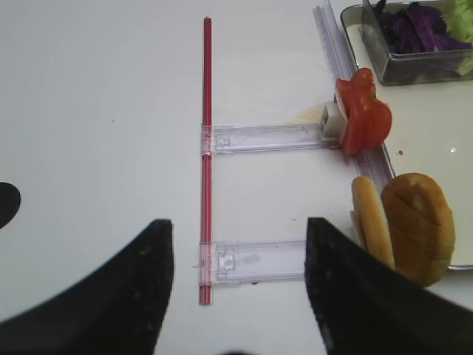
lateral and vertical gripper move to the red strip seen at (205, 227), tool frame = left by 3.0 centimetres and down by 12.0 centimetres
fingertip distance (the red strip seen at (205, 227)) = 23.7 centimetres
